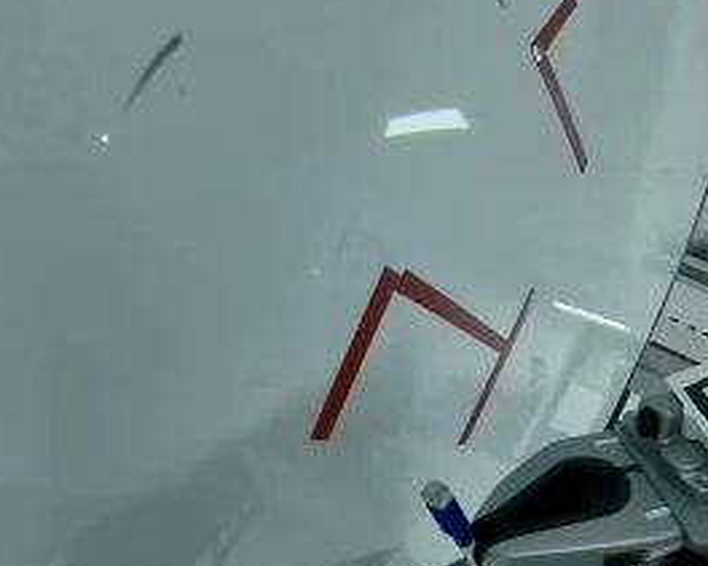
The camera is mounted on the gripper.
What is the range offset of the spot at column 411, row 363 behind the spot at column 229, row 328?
69 mm

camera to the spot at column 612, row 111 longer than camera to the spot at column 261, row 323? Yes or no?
yes

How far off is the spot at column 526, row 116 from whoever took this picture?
212 mm

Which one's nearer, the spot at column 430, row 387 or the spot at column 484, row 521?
the spot at column 484, row 521

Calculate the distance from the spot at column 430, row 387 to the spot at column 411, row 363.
28 mm

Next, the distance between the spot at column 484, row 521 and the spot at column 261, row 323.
154 mm

